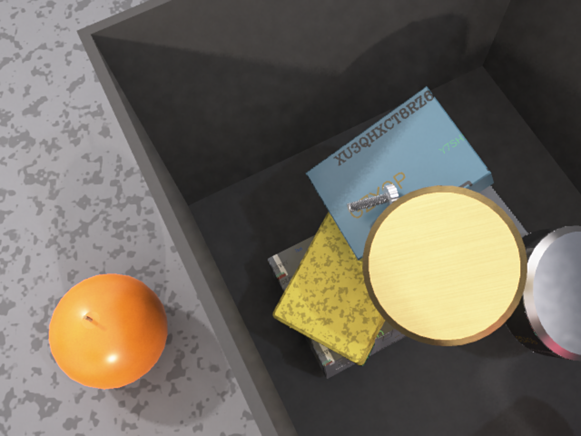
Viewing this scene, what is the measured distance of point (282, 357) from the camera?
17.03 inches

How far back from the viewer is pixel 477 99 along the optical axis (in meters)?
0.504

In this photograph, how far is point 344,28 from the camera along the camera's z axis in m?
0.370

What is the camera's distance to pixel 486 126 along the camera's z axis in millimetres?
494

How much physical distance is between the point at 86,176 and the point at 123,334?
0.177 meters

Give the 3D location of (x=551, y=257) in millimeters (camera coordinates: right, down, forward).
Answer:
(162, 24, 354)

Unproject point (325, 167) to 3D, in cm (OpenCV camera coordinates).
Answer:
(2.3, -3.2, 37.0)

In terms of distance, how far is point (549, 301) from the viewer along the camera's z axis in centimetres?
35.0

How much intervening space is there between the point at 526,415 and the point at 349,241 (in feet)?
0.626

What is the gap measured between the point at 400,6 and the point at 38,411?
1.268 feet

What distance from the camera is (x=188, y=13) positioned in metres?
0.296

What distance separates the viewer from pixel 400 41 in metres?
0.415

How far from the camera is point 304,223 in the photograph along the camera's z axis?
1.542ft

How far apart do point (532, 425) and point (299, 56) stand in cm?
30.3

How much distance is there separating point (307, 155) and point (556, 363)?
25.2 cm

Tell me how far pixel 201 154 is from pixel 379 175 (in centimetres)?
13.8

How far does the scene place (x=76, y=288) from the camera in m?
0.398

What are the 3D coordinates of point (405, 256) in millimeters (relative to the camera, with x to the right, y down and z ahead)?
(61, 20, 305)
